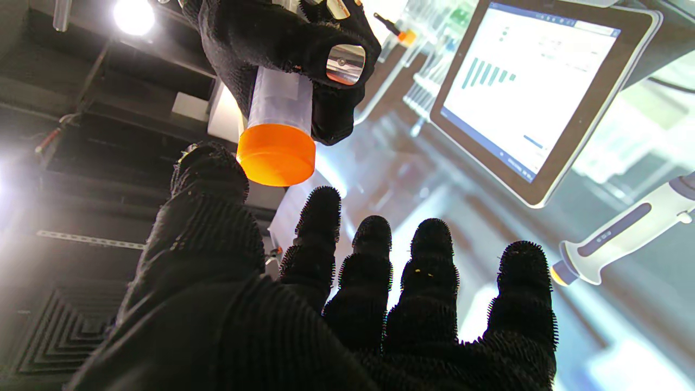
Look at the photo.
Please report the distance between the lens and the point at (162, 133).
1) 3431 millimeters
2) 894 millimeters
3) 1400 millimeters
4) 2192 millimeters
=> 1
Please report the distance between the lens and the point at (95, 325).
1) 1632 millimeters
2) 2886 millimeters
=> 1
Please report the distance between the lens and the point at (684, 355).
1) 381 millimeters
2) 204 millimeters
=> 1
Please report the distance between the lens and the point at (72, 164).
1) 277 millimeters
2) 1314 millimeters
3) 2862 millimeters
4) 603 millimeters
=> 3
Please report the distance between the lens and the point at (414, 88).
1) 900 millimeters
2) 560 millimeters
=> 1
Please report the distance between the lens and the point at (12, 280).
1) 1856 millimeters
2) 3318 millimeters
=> 1
